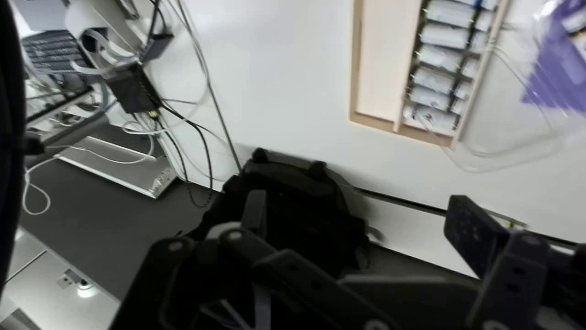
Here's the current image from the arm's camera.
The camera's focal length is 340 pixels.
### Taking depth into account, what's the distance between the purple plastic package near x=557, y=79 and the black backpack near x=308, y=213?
465 mm

